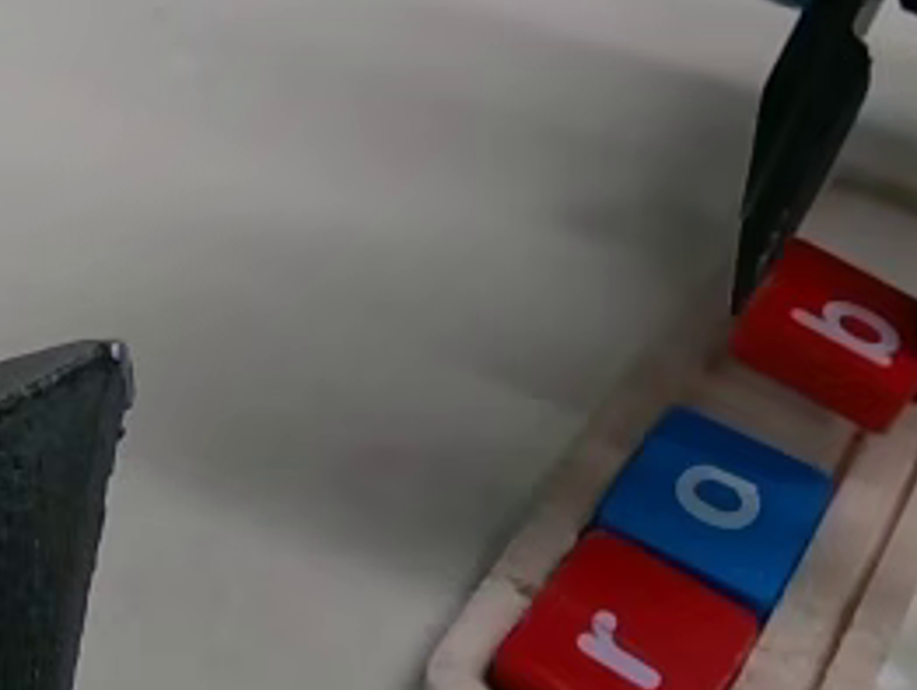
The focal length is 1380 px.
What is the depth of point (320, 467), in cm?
23.5
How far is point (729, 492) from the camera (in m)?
0.229
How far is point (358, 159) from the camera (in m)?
0.298
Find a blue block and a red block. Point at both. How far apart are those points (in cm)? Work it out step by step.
Blue block: pixel (705, 495), depth ≈ 22.7 cm
Red block: pixel (831, 330), depth ≈ 23.3 cm
Gap in the image plane ≈ 3.5 cm
Depth gap = 23.3 - 22.7 = 0.6 cm
Distance = √(gap in the image plane² + depth gap²) = √(3.5² + 0.6²) = 3.6 cm
